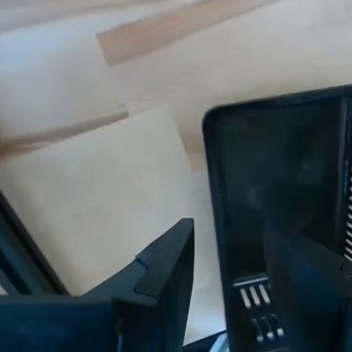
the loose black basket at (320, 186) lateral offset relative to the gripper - 6.8 centimeters to the right
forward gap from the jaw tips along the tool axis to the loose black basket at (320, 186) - 10.5 centimeters
